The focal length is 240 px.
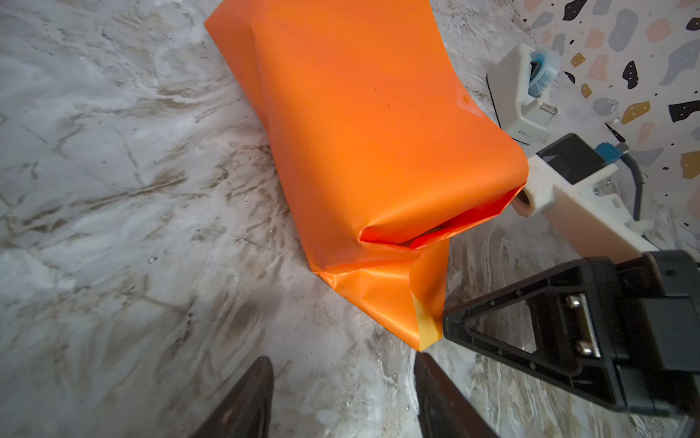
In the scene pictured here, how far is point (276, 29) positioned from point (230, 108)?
0.272 feet

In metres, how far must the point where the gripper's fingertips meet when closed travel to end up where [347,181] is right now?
0.072

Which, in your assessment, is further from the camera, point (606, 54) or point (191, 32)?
point (606, 54)

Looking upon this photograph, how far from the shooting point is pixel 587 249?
15.3 centimetres

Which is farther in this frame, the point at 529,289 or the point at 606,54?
the point at 606,54

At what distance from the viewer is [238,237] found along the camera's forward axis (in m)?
0.161

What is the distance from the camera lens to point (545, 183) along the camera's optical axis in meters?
0.153

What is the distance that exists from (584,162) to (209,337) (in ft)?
0.803

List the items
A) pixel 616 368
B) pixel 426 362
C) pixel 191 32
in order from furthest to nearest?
pixel 191 32, pixel 616 368, pixel 426 362

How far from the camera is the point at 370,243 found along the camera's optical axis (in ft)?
0.357

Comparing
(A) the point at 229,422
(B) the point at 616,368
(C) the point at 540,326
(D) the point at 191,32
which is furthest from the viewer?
(D) the point at 191,32

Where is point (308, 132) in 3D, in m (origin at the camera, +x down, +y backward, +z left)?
(-0.044, -0.120, 0.018)

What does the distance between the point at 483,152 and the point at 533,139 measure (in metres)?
0.258

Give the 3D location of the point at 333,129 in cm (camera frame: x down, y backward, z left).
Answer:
(-4.5, -11.8, 0.6)

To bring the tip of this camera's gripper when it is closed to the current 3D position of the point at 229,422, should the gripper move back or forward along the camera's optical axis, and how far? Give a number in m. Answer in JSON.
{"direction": "back", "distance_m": 0.032}

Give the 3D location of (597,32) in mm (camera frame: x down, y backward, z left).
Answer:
(-353, -471, -483)

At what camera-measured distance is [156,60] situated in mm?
190

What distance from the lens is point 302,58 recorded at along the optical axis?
131mm

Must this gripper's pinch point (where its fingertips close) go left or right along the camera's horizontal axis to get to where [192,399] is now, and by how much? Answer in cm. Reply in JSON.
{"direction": "left", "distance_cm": 7.8}

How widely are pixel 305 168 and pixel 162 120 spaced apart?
12.9cm

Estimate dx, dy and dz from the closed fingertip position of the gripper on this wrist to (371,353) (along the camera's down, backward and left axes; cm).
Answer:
(2.7, -6.6, -1.6)

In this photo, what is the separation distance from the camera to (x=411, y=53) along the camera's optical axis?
6.04 inches

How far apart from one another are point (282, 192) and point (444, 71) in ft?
0.440

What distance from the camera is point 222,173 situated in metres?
0.174

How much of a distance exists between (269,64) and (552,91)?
0.506 metres

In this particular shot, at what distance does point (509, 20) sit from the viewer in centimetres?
48.5
